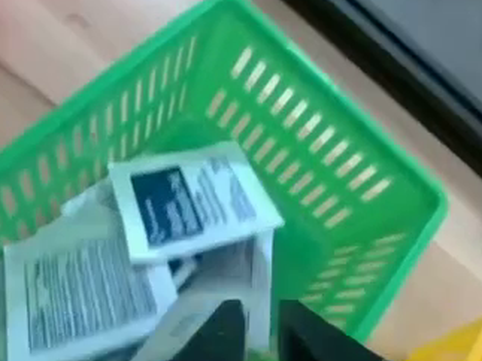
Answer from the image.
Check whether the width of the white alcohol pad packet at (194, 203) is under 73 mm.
Yes.
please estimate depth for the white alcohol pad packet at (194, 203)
6.6 in.
